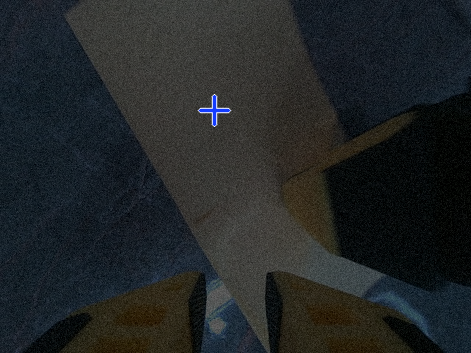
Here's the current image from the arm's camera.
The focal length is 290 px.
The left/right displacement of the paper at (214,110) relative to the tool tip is 0.010 m left.
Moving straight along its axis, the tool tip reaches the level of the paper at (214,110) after 0.065 m.
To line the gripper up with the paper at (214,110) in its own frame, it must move 0.041 m up.
